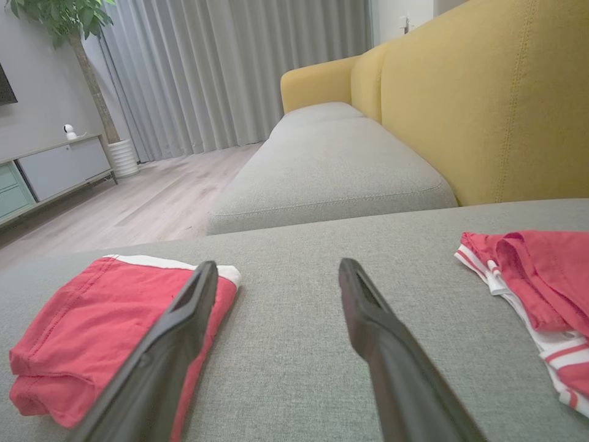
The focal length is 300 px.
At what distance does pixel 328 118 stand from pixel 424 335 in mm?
1665

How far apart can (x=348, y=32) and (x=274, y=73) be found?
2.850 ft

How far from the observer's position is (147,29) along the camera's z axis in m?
3.380

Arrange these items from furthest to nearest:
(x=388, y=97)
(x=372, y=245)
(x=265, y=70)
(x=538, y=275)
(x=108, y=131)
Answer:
1. (x=265, y=70)
2. (x=108, y=131)
3. (x=388, y=97)
4. (x=372, y=245)
5. (x=538, y=275)

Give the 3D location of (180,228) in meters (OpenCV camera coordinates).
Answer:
(-0.603, 0.037, 1.560)

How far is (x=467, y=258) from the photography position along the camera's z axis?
0.939 ft

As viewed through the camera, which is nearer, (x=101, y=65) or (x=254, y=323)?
(x=254, y=323)

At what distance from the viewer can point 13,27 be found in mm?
2384

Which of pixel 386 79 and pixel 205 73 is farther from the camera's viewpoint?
pixel 205 73

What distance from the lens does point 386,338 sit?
0.074 metres

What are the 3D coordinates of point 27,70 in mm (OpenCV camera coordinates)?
(-2306, -1316, 2492)

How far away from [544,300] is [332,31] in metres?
3.759

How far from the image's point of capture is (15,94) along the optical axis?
235.1 cm

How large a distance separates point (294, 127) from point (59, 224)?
1791 millimetres

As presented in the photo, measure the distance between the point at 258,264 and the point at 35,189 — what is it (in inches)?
98.05

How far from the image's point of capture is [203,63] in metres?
3.500

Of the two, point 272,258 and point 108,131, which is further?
point 108,131

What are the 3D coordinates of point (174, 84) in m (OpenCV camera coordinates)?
(-1.416, -1.609, 3.594)

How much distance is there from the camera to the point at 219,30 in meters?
3.365

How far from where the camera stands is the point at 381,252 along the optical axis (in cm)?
33.2

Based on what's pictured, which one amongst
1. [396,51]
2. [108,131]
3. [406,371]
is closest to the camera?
[406,371]

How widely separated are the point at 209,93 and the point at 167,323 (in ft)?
13.059

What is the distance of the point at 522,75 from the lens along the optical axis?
49.1 cm
